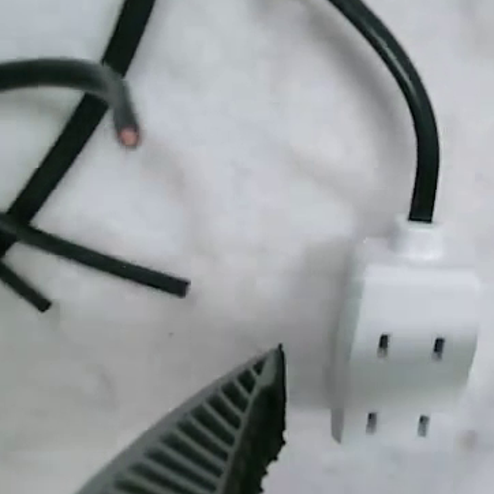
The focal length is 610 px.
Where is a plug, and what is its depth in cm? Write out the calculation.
Pixel: (408, 326)
Endpoints: (339, 326), (475, 346)
Apparent span = √((475 − 339)² + (346 − 326)²) = 137 px
Real span ≈ 3.2 cm
Distance = focal length × real span / apparent span = 610 × 3.2 / 137 = 14.2 cm
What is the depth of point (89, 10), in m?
0.123
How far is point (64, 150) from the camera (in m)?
0.131
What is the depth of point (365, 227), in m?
0.144
